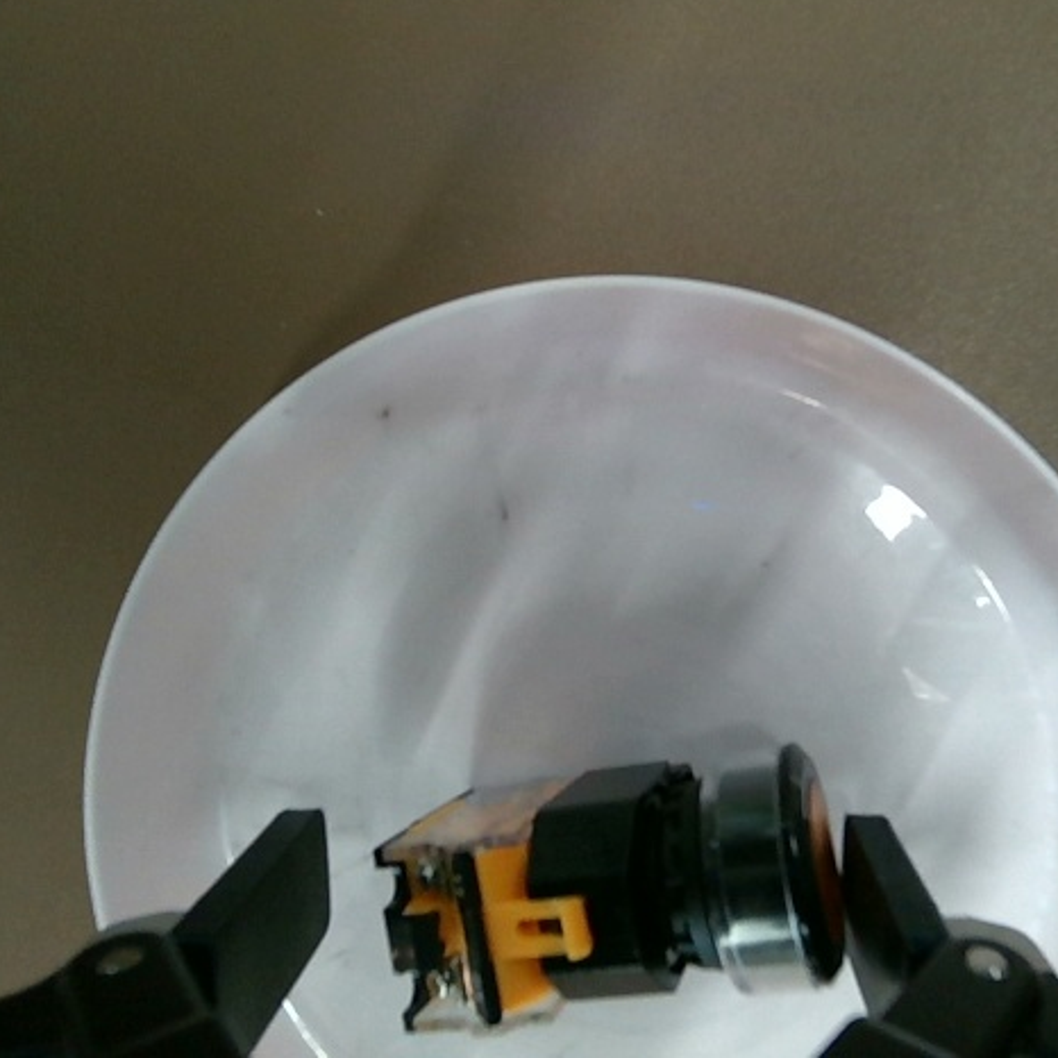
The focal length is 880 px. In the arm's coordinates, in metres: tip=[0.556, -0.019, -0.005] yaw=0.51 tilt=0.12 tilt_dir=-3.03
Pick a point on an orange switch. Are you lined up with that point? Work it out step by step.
Orange switch: pixel (627, 886)
Going straight down, the gripper lands at: (594, 836)
Gap right in the picture ≈ 0.011 m
Gap up in the picture ≈ 0.007 m, ignoring height (the point only appears below the landing spot because of the viewpoint)
Picture right, in the arm's axes = (cos(yaw), sin(yaw)) = (cos(0.51), sin(0.51)) = (0.873, 0.488)
Picture up, in the arm's axes = (-sin(yaw), cos(yaw)) = (-0.488, 0.873)
Move = gap right × picture right + gap up × picture up = 0.011 × (0.873, 0.488) + 0.007 × (-0.488, 0.873) = (0.006, 0.011) m
Goal = tip + move = (0.556, -0.019) + (0.006, 0.011) = (0.562, -0.008) m
Distance to move = √(0.006² + 0.011²) = 0.013 m
Lined up (within 0.02 m)? 0.013 < 0.02, so yes
